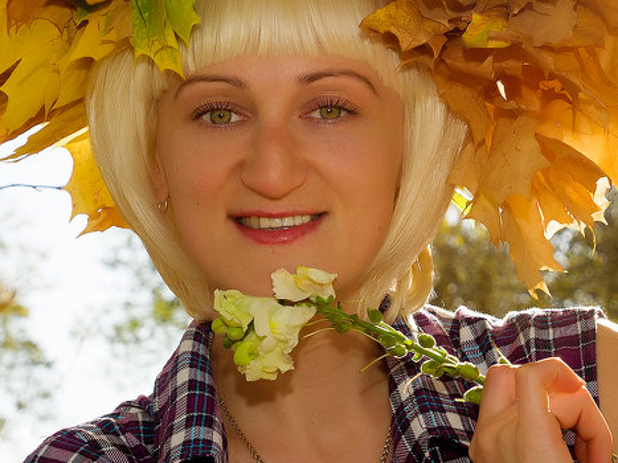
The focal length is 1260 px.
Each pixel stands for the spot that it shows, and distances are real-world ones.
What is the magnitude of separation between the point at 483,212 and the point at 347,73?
1.18ft

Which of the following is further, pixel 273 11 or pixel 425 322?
pixel 425 322

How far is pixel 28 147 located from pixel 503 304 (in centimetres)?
510

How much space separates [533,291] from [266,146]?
0.58 meters

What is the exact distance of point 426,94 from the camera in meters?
1.93

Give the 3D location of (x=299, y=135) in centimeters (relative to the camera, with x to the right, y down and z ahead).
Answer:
(-1, -14, 183)

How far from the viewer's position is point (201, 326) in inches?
82.0

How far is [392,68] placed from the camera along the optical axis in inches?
74.6

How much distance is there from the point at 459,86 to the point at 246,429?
66cm

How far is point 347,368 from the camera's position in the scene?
209cm

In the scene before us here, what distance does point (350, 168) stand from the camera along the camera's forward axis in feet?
6.02

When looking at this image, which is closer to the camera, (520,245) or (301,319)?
(301,319)

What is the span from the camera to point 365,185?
1853 mm

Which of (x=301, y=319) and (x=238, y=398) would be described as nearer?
(x=301, y=319)

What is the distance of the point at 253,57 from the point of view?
71.7 inches

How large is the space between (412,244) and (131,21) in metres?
0.53

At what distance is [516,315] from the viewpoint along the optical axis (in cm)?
210

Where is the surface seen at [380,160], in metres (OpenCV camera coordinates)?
(0.11, -0.10, 1.87)

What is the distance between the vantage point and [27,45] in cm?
191

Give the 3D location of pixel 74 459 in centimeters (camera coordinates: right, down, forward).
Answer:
(-33, 32, 190)

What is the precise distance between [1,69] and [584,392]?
0.95 meters
